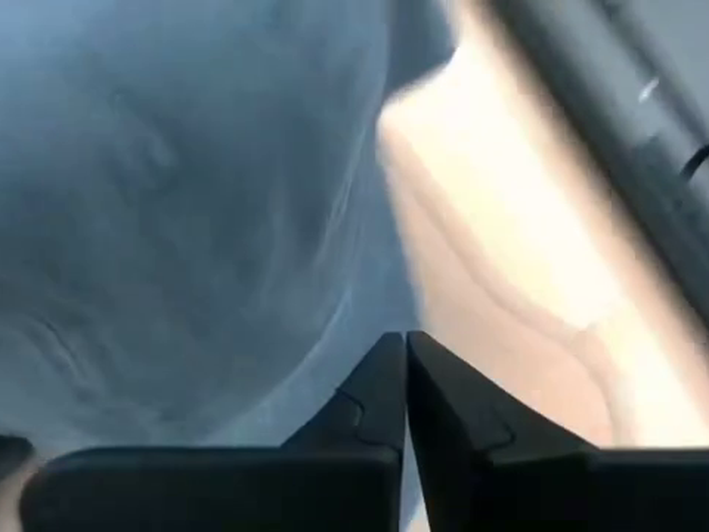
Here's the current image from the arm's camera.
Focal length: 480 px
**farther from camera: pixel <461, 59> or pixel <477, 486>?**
Looks like pixel <461, 59>.

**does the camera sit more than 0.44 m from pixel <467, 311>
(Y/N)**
N.

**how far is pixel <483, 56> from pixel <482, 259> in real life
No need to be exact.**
Around 0.12 m.

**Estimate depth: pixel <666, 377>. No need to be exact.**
Depth: 0.24 m.

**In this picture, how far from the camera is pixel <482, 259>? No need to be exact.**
The depth is 0.24 m.

